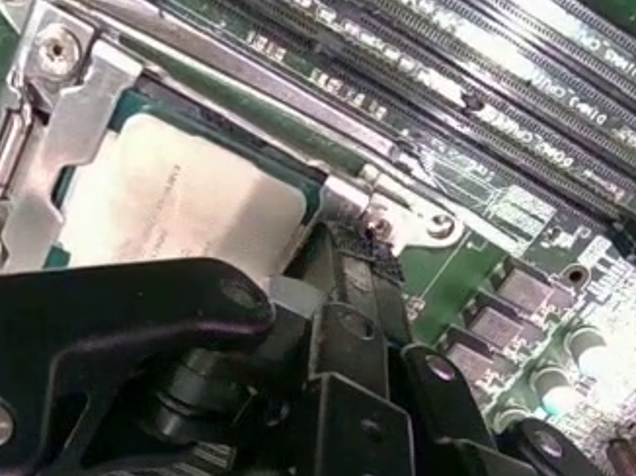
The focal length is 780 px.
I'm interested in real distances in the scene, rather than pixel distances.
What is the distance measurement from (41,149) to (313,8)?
0.058 metres

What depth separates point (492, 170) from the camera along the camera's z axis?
157mm

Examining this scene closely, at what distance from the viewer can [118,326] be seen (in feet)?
0.295

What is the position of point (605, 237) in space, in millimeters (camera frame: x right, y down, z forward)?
(58, 0, 160)

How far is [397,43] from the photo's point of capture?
147mm

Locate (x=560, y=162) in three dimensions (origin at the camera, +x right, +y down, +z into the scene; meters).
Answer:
(0.048, -0.014, 0.156)

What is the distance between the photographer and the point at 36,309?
8.5 cm

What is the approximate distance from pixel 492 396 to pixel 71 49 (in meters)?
0.118

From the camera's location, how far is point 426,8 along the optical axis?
0.472 feet

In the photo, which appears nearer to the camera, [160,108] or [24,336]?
[24,336]

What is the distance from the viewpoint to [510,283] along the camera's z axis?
162 millimetres

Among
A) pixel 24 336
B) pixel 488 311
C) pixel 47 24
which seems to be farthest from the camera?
pixel 488 311

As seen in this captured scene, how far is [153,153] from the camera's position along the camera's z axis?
0.149 metres

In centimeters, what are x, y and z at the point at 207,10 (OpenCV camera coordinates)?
(-2.0, -4.1, 14.5)

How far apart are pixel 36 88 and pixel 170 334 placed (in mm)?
76

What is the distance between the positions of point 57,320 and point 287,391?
0.037 m

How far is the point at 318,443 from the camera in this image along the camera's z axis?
0.272 ft

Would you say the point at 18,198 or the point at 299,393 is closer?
the point at 299,393

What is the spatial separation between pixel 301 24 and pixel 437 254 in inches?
2.17

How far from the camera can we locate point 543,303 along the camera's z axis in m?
0.171

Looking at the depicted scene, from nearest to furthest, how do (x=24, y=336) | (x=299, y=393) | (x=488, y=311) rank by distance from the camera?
1. (x=24, y=336)
2. (x=299, y=393)
3. (x=488, y=311)

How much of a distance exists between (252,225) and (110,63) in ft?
0.132

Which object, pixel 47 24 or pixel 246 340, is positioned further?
pixel 47 24
